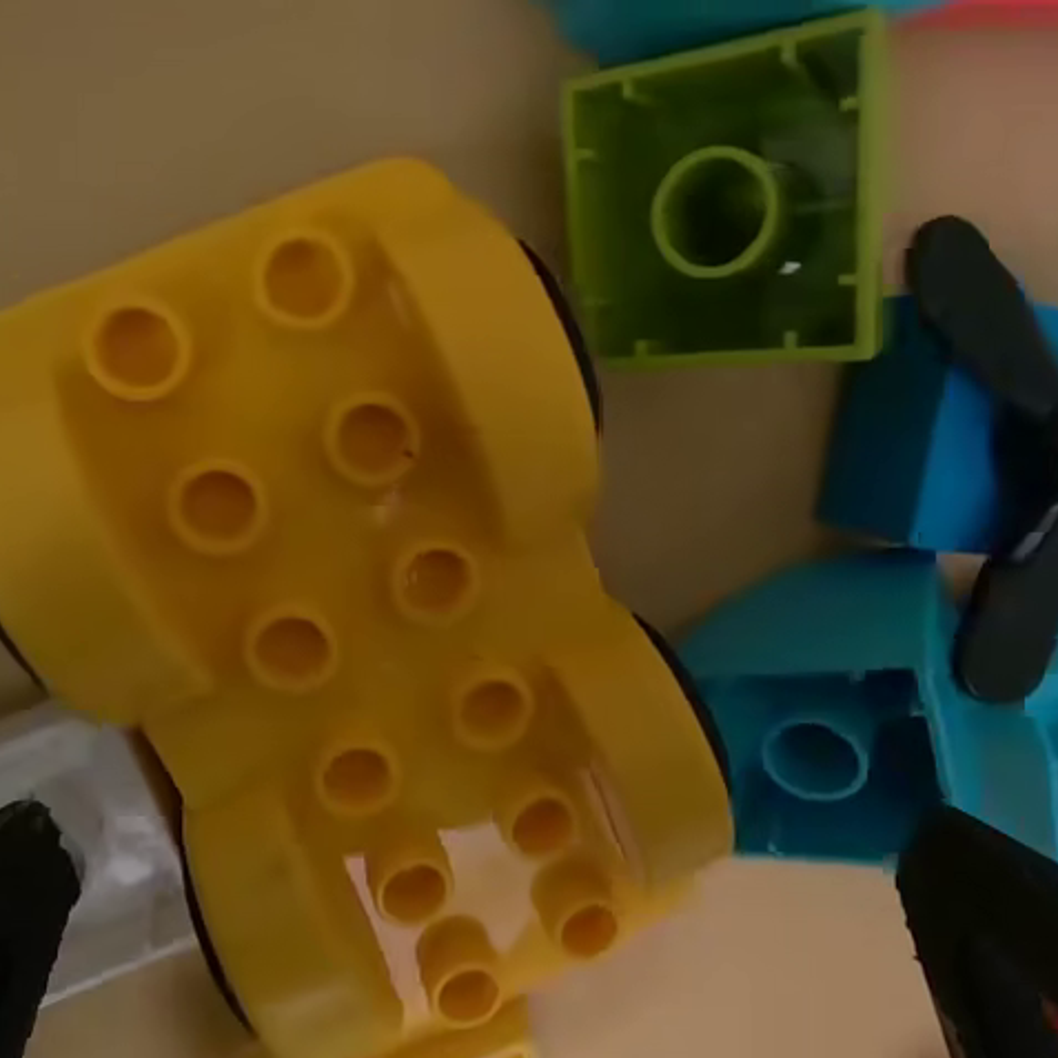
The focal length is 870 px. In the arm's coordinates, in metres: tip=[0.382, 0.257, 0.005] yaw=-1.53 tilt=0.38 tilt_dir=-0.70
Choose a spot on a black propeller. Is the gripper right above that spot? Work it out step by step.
Black propeller: pixel (1016, 500)
Spot straight below the gripper: (480, 854)
Error right in the picture ≈ 0.072 m
Error up in the picture ≈ 0.035 m
Picture right, in the arm's axes = (cos(yaw), sin(yaw)) = (cos(-1.53), sin(-1.53)) = (0.041, -0.999)
Picture up, in the arm's axes = (-sin(yaw), cos(yaw)) = (0.999, 0.041)
Move = error right × picture right + error up × picture up = 0.072 × (0.041, -0.999) + 0.035 × (0.999, 0.041) = (0.038, -0.070) m
Goal = tip + move = (0.382, 0.257) + (0.038, -0.070) = (0.420, 0.187) m
Length of the move = √(0.038² + (-0.070)²) = 0.080 m
Lined up (within 0.02 m)? 0.080 ≥ 0.02, so no
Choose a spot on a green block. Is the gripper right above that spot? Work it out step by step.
Green block: pixel (724, 198)
Spot straight below the gripper: (480, 854)
Error right in the picture ≈ 0.031 m
Error up in the picture ≈ 0.071 m
Picture right, in the arm's axes = (cos(yaw), sin(yaw)) = (cos(-1.53), sin(-1.53)) = (0.041, -0.999)
Picture up, in the arm's axes = (-sin(yaw), cos(yaw)) = (0.999, 0.041)
Move = error right × picture right + error up × picture up = 0.031 × (0.041, -0.999) + 0.071 × (0.999, 0.041) = (0.072, -0.028) m
Goal = tip + move = (0.382, 0.257) + (0.072, -0.028) = (0.454, 0.229) m
Length of the move = √(0.072² + (-0.028)²) = 0.077 m
Lined up (within 0.02 m)? 0.077 ≥ 0.02, so no
